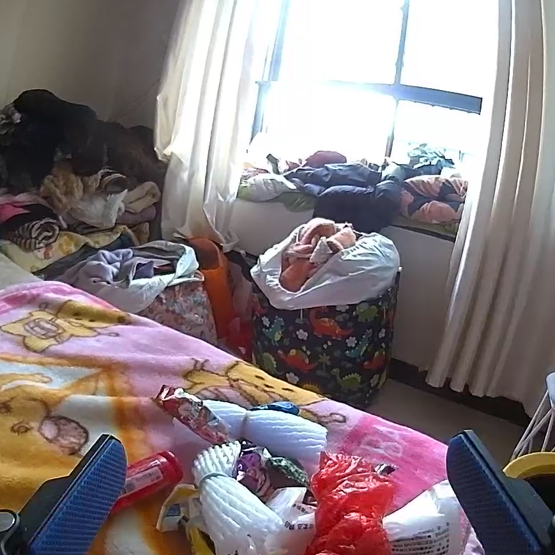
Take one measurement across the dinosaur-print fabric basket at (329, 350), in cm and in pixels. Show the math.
Real size ≈ 49.5 cm
Edges: (253, 342), (391, 342)
Size in pixels = 391 - 253 = 138 px
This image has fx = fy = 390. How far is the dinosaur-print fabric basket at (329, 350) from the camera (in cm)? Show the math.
Depth = focal length × real size / size in pixels = 390 × 49.5 / 138 = 139.9 cm
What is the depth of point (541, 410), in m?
0.878
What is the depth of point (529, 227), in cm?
112.4
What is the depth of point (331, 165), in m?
1.669
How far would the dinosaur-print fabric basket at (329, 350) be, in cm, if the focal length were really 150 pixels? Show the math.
Depth = focal length × real size / size in pixels = 150 × 49.5 / 138 = 53.8 cm
